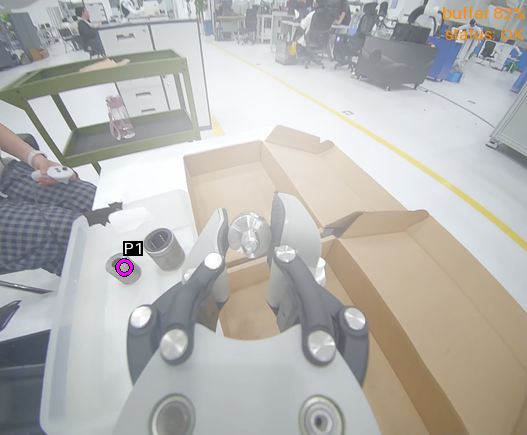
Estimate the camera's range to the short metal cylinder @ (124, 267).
Its depth is about 0.324 metres.
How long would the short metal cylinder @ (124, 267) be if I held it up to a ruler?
I'd put the short metal cylinder @ (124, 267) at 0.061 metres.
